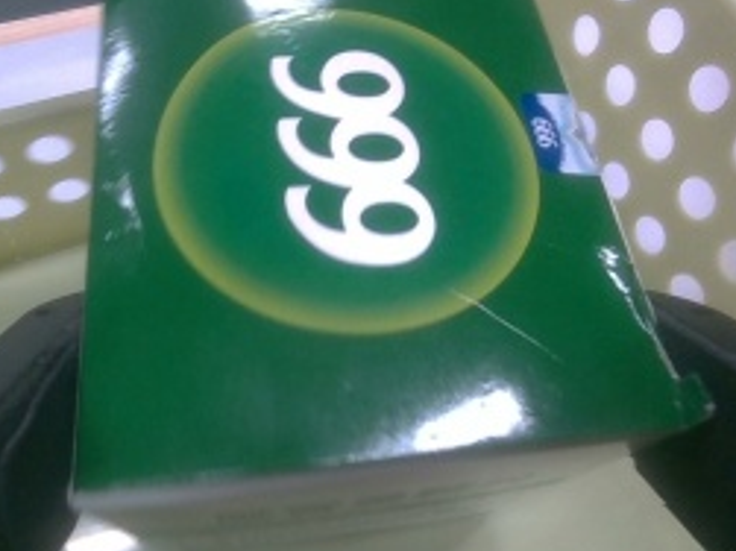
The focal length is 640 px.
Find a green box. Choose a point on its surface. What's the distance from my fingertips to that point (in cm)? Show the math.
Where the fingertips would meet: pixel (360, 320), depth ≈ 11.2 cm
Green box: pixel (373, 356), depth ≈ 6.7 cm
Forward = object depth - fingertip depth = 6.7 - 11.2 = -4.5 cm
Right of the fingertips ≈ -0.3 cm
Down from the fingertips ≈ 0.1 cm
Distance = sqrt(forward^2 + right^2 + down^2) = sqrt((-4.5)^2 + (-0.3)^2 + 0.1^2) = 4.5 cm
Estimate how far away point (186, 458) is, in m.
0.062
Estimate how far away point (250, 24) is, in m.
0.085
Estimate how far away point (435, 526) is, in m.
0.147
